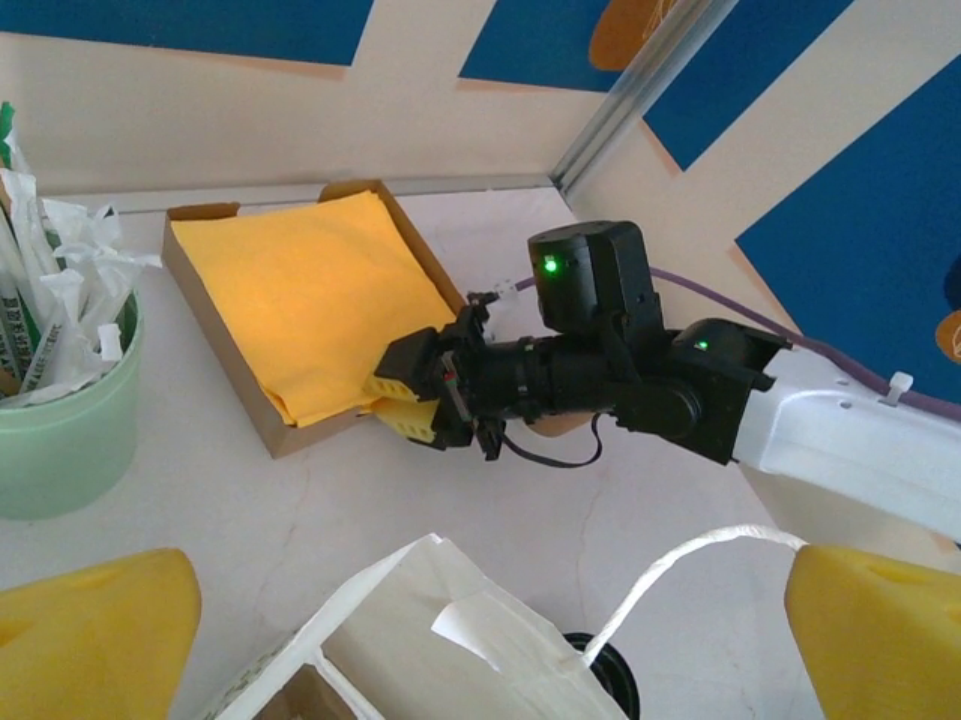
Under 7 inches from my fingertips to the pale green cup?
=> No
Please tell me the depth of the yellow napkin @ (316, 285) as seen from the camera.
=> Approx. 20 inches
how far from the brown cardboard napkin box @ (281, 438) are the gripper tips right now
=> Approx. 14 inches
